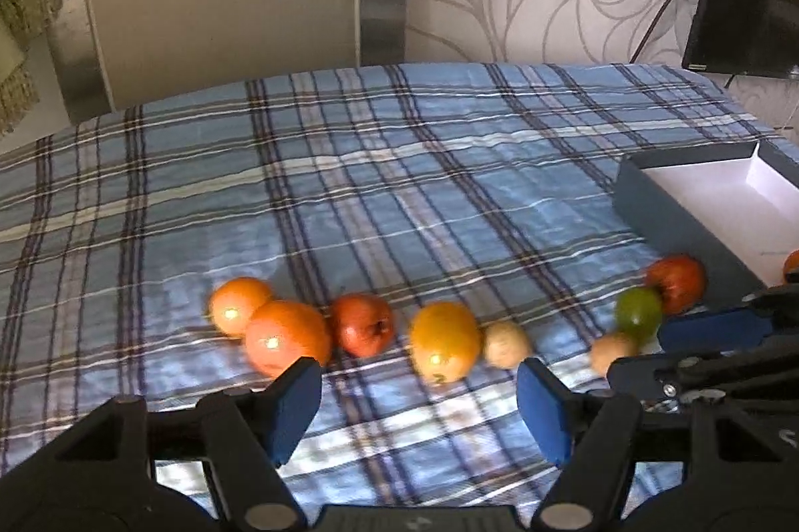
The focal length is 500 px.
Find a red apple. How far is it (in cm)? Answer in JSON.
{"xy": [363, 322], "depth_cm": 22.3}
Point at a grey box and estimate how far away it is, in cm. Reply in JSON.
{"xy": [645, 205], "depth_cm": 30.2}
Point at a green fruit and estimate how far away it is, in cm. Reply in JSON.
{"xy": [638, 313], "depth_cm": 24.0}
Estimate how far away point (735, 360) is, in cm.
13.4
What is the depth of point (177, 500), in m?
0.060
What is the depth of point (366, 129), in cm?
39.8
